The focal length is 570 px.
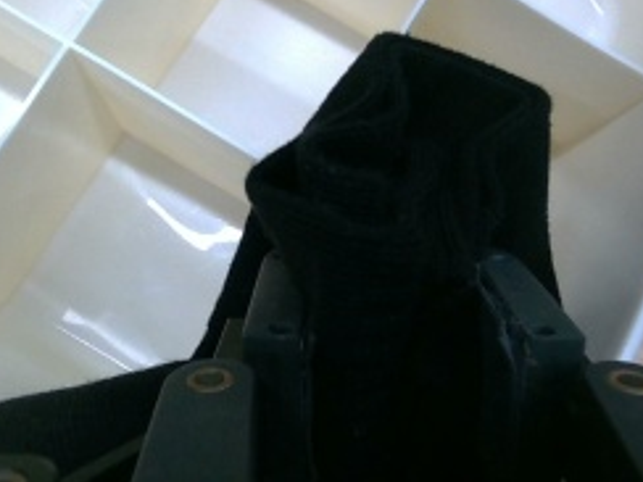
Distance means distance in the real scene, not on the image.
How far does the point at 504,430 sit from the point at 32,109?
10.5 centimetres

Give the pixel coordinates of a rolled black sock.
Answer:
(399, 175)

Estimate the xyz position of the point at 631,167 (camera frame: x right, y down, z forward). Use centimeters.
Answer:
(6.9, -1.6, 12.5)

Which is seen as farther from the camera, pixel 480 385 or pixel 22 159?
pixel 22 159

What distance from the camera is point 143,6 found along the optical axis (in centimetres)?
13.5

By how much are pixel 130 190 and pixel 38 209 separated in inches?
1.05

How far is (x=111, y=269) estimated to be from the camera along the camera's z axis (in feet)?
0.51

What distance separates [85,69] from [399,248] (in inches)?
3.29

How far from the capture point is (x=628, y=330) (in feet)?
0.24

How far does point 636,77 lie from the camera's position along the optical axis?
0.422 feet

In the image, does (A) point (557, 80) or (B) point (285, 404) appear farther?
(A) point (557, 80)

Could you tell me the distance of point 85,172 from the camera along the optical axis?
15.3 centimetres

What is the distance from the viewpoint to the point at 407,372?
84 millimetres

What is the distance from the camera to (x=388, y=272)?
8.3 cm

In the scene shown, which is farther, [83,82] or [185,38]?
[185,38]

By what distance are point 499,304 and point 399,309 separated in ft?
0.05

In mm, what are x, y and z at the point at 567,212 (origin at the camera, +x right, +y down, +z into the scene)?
(68, -8, 156)

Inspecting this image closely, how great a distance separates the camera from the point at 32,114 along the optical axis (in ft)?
0.38
